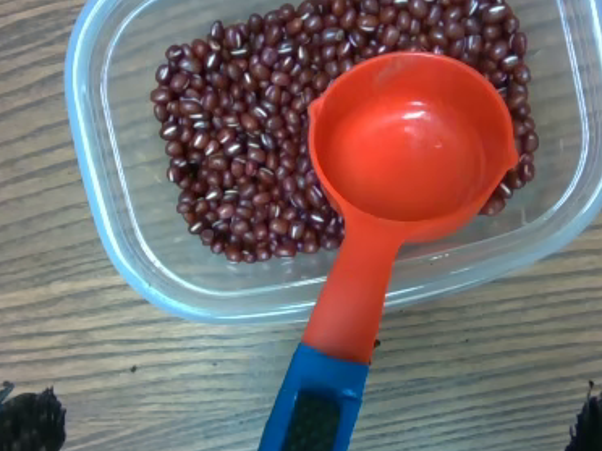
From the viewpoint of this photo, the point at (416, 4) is 0.180 metres away.
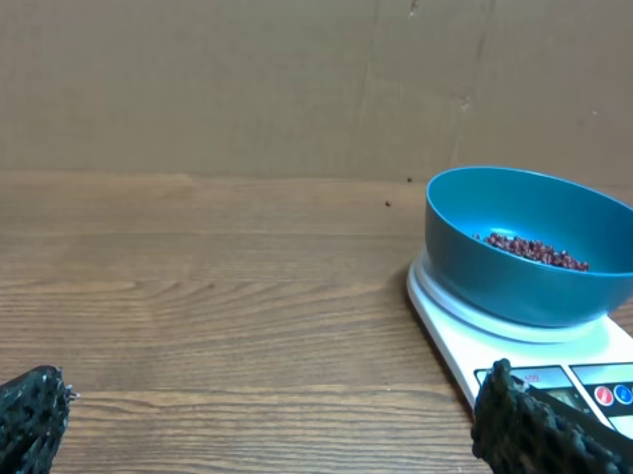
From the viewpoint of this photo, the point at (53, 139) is 0.543 metres away.
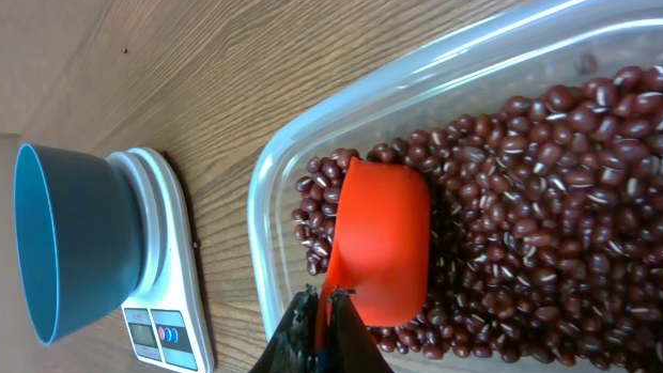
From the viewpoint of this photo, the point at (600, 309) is 0.112 metres away.
